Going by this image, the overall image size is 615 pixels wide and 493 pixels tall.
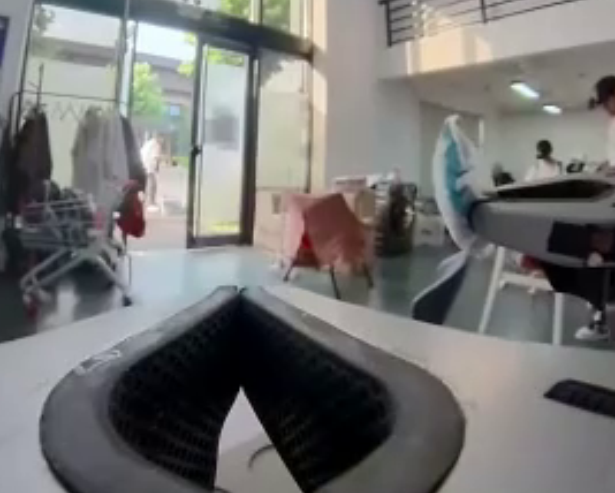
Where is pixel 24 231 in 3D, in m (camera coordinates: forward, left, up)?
(1.773, 1.719, -0.032)

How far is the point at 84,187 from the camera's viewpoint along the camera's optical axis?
2.569 meters

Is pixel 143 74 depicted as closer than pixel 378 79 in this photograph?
Yes

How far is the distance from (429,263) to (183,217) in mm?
2850

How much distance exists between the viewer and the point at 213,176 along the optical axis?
385.9 centimetres

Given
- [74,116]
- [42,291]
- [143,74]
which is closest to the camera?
[42,291]

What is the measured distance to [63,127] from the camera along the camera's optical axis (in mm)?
2521

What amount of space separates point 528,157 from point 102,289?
22.251 feet

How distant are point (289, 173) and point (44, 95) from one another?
3.114m

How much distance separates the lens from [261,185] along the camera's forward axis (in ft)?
14.264

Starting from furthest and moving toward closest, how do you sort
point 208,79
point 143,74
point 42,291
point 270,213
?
point 270,213 > point 208,79 > point 143,74 > point 42,291

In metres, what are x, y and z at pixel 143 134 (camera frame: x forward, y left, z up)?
(3.149, 1.653, 1.066)

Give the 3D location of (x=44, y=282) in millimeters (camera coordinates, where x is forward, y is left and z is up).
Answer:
(1957, 1654, -349)

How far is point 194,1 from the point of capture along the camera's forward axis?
3.019 meters

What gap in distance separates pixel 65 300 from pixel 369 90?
184.47 inches

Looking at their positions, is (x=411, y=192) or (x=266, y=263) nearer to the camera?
(x=266, y=263)

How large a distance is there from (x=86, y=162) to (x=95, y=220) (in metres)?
0.735

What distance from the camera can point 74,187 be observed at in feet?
8.588

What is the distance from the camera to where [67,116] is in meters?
2.519

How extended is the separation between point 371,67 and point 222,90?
2520 millimetres

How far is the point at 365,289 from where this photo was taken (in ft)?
10.852

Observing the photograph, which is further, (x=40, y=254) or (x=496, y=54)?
(x=496, y=54)

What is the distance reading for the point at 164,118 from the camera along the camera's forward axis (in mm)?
3253
